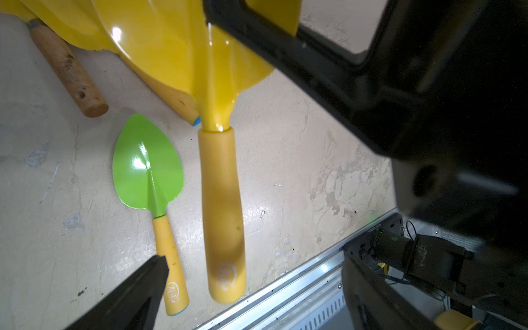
Input: Where is the green shovel left-right relative to the gripper fingers, and how far? Measure in cm.
Output: Left by 12 cm
Input: Distance from the end of the fingers to the yellow handle at (175, 294), please. Measure in cm.
Output: Around 16 cm
Input: quick one: wrist camera frame, up or down for the fingers to point at the wooden handle at (77, 83)
Output: Up
